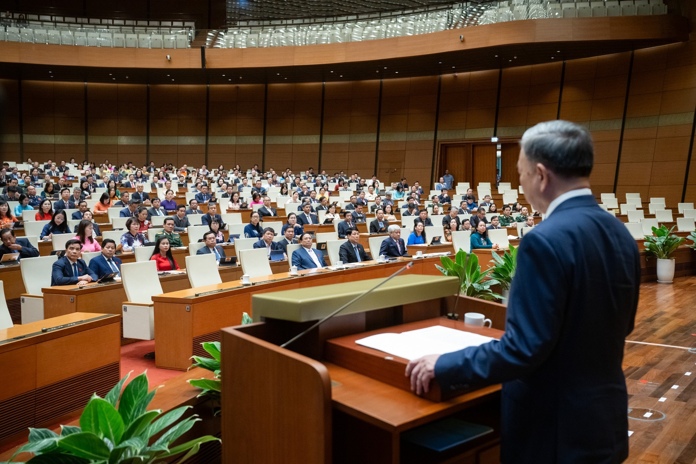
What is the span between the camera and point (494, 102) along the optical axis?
594 inches

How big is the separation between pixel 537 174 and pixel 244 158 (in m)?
17.7

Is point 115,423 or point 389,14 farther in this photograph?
point 389,14

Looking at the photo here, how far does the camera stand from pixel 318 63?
1427cm

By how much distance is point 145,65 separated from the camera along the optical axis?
14961 mm

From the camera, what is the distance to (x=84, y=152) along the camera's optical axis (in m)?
18.0

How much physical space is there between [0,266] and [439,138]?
12880 mm

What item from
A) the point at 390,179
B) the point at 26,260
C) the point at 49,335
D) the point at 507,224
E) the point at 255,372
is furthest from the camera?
the point at 390,179

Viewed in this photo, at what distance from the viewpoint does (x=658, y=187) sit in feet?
40.9

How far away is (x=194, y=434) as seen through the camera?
2080mm

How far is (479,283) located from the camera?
4672mm

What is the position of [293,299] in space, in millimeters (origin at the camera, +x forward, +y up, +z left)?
(1197, -152, 125)

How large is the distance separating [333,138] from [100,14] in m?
9.06

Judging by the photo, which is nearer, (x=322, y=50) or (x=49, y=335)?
(x=49, y=335)

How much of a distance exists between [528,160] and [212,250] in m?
5.31

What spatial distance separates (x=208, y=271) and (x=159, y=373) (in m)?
1.35

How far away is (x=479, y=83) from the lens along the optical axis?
1531 cm

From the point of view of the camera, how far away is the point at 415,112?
16328mm

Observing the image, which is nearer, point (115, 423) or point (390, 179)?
point (115, 423)

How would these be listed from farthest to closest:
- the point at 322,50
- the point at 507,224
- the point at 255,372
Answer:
1. the point at 322,50
2. the point at 507,224
3. the point at 255,372

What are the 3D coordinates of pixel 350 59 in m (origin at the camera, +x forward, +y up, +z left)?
(13.90, 4.53, -0.05)

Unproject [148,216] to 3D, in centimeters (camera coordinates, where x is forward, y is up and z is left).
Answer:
(841, 24, 318)

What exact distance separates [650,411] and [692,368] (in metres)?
1.06
